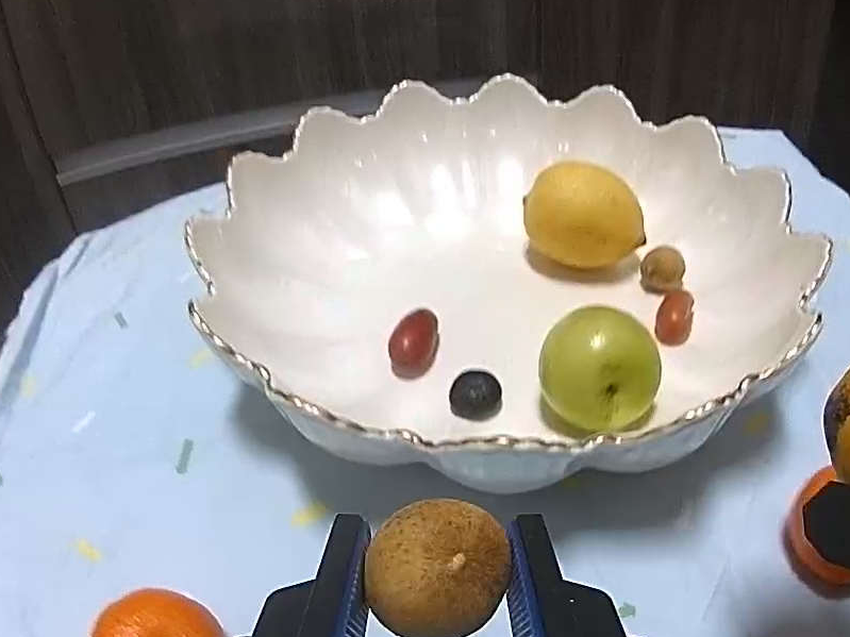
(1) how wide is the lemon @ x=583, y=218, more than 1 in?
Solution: Yes.
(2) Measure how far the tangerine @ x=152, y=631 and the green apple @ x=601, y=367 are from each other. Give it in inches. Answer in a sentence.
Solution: The segment joining the tangerine @ x=152, y=631 and the green apple @ x=601, y=367 has a length of 6.9 in.
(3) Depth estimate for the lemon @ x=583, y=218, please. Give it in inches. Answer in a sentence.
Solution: The lemon @ x=583, y=218 has a depth from the camera of 11.8 in.
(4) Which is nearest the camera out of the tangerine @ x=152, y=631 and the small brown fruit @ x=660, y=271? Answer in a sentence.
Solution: Comparing how far the tangerine @ x=152, y=631 and the small brown fruit @ x=660, y=271 are from the camera, the nearer is the tangerine.
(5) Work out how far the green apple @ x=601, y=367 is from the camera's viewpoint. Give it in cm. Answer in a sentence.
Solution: The green apple @ x=601, y=367 has a depth from the camera of 23.2 cm.
